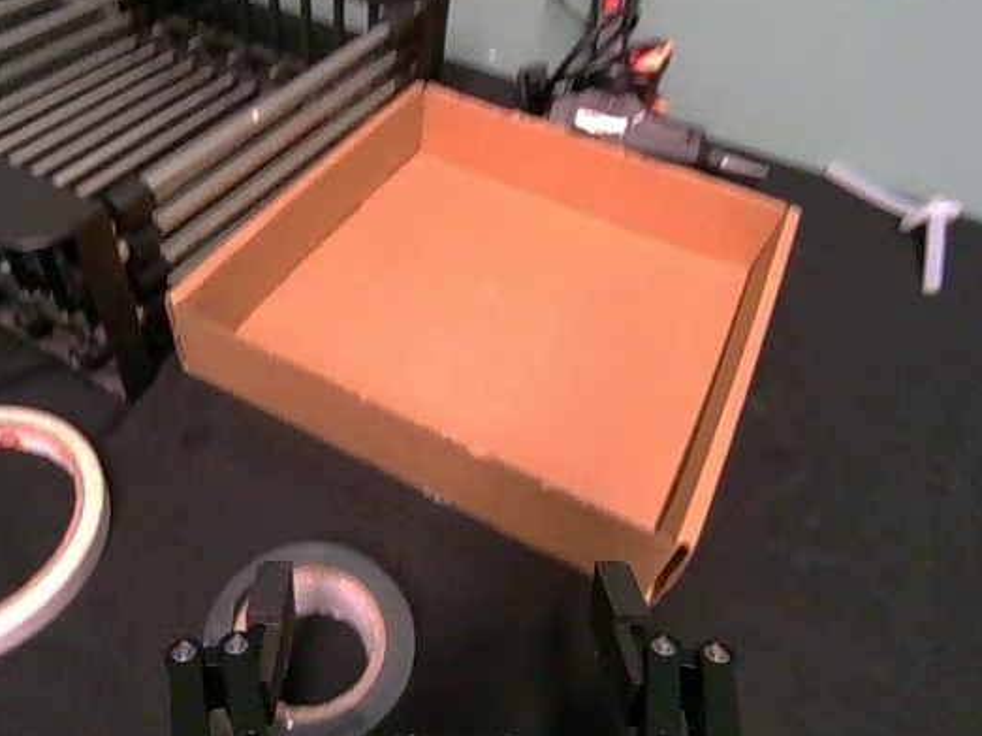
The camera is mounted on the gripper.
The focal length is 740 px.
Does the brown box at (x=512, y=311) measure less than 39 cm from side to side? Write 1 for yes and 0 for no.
1
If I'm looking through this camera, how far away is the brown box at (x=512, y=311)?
The z-distance from the camera to the brown box at (x=512, y=311) is 13.2 in.
